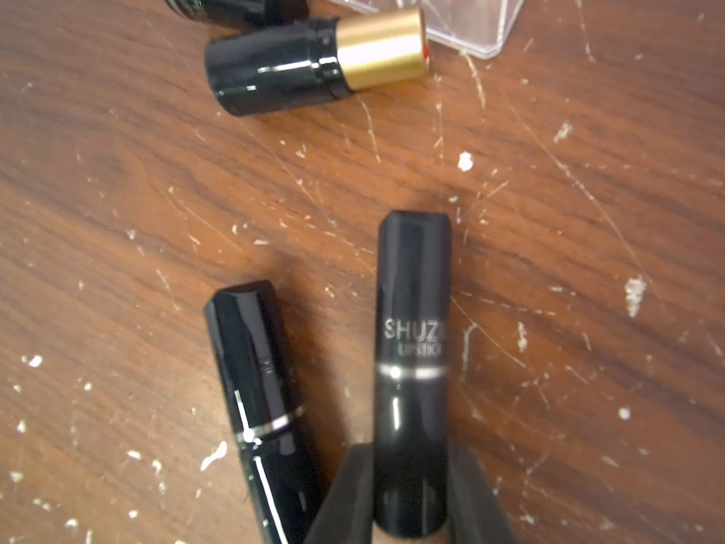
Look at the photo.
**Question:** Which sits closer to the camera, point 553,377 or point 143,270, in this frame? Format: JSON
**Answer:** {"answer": "point 553,377"}

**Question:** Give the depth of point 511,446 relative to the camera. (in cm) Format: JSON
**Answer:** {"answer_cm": 9.6}

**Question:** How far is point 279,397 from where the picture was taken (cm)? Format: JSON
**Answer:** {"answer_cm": 10.0}

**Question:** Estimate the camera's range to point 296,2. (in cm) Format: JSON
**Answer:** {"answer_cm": 11.3}

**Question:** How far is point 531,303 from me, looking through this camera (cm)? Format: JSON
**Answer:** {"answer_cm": 9.7}

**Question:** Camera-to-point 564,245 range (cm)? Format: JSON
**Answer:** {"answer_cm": 9.5}

